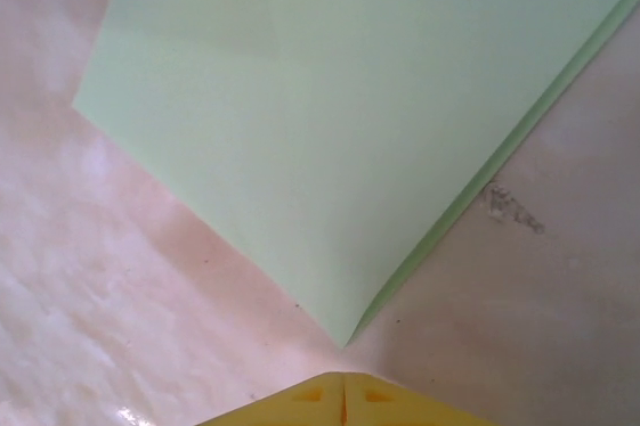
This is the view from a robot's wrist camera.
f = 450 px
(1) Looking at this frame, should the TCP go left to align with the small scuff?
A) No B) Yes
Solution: A
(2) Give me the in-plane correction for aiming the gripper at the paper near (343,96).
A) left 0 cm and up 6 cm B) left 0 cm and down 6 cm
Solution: A
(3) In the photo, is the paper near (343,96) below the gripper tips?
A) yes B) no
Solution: B
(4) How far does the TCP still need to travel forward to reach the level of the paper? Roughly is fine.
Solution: 2 cm
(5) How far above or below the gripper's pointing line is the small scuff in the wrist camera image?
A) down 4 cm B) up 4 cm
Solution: B
